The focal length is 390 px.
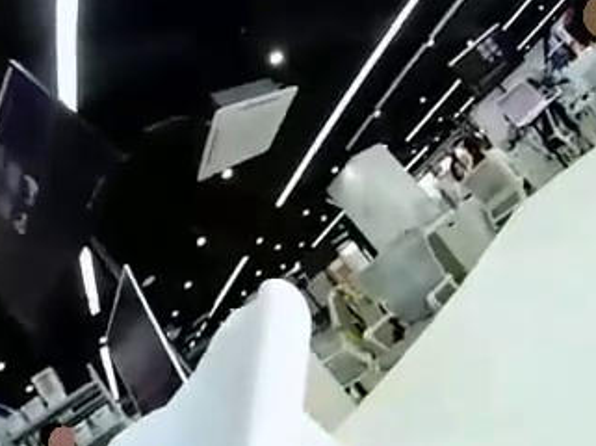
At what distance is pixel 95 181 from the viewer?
0.607m

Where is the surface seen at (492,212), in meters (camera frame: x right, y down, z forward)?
(1.791, -0.163, 3.305)

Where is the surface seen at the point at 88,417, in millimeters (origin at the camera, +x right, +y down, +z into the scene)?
(-2437, 2184, 3663)

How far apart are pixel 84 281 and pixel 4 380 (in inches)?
78.69

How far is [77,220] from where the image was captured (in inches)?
25.15

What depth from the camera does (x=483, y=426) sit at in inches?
9.02

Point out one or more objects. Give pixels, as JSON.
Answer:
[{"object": "papers", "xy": [240, 406]}]

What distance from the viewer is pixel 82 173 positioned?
0.606m

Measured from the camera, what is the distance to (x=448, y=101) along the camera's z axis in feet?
17.202

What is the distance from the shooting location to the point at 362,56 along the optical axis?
13.836 ft

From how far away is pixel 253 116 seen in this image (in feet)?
11.185

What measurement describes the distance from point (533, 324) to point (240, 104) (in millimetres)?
3106

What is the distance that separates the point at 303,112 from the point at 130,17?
256.0cm

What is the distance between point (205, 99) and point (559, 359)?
10.889 feet

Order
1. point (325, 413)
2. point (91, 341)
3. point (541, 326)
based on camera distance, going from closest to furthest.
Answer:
point (541, 326), point (325, 413), point (91, 341)

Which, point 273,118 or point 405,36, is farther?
point 405,36

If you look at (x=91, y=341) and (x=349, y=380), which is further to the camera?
(x=91, y=341)

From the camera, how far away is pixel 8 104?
59.6cm
